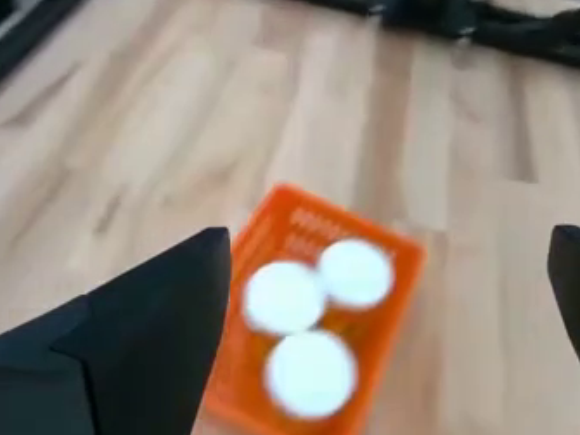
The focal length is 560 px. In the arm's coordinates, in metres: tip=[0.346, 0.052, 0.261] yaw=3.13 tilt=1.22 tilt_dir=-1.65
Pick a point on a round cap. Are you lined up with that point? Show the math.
Round cap: at (284, 295)
Where the gripper would land if it went straight down: below the image
Gap right in the image ≈ -0.010 m
Gap up in the image ≈ 0.119 m
Image right, in the arm's axes = (cos(yaw), sin(yaw)) = (cos(3.13), sin(3.13)) = (-1.000, 0.012)
Image up, in the arm's axes = (-sin(yaw), cos(yaw)) = (-0.012, -1.000)
Move = gap right × image right + gap up × image up = -0.010 × (-1.000, 0.012) + 0.119 × (-0.012, -1.000) = (0.009, -0.119) m
Target = tip + move = (0.346, 0.052) + (0.009, -0.119) = (0.355, -0.067) m
Distance to move = √(0.009² + (-0.119)²) = 0.119 m
Lined up (within 0.02 m)? 0.119 ≥ 0.02, so no
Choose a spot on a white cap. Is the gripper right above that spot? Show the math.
White cap: at (312, 363)
Where the gripper would land if it went straight down: below the image
Gap right in the image ≈ 0.007 m
Gap up in the image ≈ 0.081 m
Image right, in the arm's axes = (cos(yaw), sin(yaw)) = (cos(3.13), sin(3.13)) = (-1.000, 0.012)
Image up, in the arm's axes = (-sin(yaw), cos(yaw)) = (-0.012, -1.000)
Move = gap right × image right + gap up × image up = 0.007 × (-1.000, 0.012) + 0.081 × (-0.012, -1.000) = (-0.008, -0.081) m
Target = tip + move = (0.346, 0.052) + (-0.008, -0.081) = (0.338, -0.029) m
Distance to move = √((-0.008)² + (-0.081)²) = 0.081 m
Lined up (within 0.02 m)? 0.081 ≥ 0.02, so no
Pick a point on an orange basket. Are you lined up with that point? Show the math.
Orange basket: at (296, 224)
Where the gripper would land if it went straight down: below the image
Gap right in the image ≈ -0.005 m
Gap up in the image ≈ 0.199 m
Image right, in the arm's axes = (cos(yaw), sin(yaw)) = (cos(3.13), sin(3.13)) = (-1.000, 0.012)
Image up, in the arm's axes = (-sin(yaw), cos(yaw)) = (-0.012, -1.000)
Move = gap right × image right + gap up × image up = -0.005 × (-1.000, 0.012) + 0.199 × (-0.012, -1.000) = (0.003, -0.199) m
Target = tip + move = (0.346, 0.052) + (0.003, -0.199) = (0.349, -0.147) m
Distance to move = √(0.003² + (-0.199)²) = 0.199 m
Lined up (within 0.02 m)? 0.199 ≥ 0.02, so no
